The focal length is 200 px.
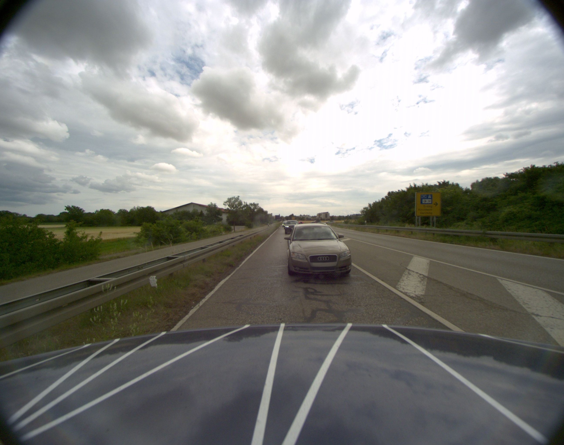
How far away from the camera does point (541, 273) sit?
5460 millimetres

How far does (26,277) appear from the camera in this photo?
274 inches

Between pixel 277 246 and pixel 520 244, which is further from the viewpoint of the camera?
pixel 277 246

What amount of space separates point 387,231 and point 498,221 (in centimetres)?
907

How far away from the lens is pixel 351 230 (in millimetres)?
27997

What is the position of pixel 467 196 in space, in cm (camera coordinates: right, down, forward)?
(2409, -372, 2585)

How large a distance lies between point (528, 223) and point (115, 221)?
101845 millimetres

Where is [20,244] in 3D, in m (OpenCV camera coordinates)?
(-9.63, 0.73, 7.27)

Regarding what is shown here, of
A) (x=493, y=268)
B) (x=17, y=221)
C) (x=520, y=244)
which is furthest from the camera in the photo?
(x=520, y=244)

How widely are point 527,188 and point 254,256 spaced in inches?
1079

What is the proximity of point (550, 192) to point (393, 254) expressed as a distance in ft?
58.0

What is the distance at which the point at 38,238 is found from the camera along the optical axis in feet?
25.9

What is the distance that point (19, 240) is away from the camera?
23.1 feet

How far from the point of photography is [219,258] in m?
8.16

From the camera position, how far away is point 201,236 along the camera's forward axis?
70.2 ft

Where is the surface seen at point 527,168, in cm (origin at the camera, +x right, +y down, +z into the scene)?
(2371, -548, 1919)

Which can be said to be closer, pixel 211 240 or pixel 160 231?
pixel 160 231

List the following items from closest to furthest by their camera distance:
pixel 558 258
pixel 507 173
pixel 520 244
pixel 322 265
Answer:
pixel 322 265 < pixel 558 258 < pixel 520 244 < pixel 507 173

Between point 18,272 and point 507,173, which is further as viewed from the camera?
point 507,173

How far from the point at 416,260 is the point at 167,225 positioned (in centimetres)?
1768

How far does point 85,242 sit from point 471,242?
19.4 metres

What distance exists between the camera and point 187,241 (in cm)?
1820

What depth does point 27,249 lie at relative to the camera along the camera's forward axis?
6.75 meters
